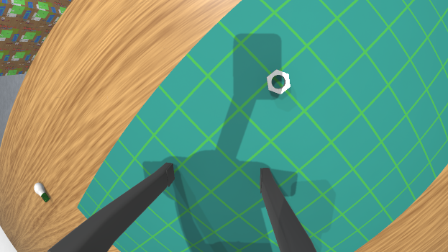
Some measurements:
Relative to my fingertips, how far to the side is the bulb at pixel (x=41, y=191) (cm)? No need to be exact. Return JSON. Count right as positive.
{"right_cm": -30}
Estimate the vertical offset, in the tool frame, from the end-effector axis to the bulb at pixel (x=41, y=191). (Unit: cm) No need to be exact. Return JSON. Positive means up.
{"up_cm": -7}
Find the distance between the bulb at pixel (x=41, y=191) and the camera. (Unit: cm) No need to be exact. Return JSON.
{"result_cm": 19}
